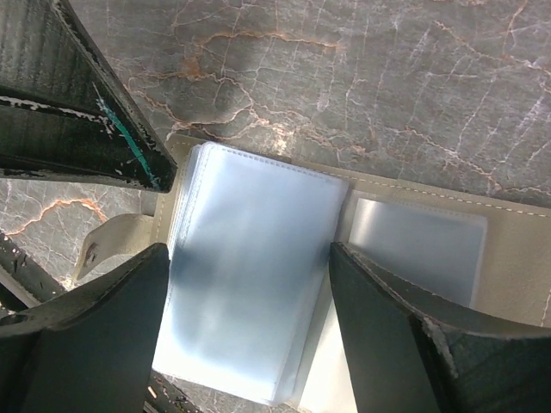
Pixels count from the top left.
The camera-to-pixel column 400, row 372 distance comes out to 8 cm.
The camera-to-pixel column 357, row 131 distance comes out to 15 cm.
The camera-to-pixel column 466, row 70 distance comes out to 14 cm.
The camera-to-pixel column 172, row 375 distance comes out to 15 cm.
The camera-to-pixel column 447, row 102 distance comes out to 15 cm.
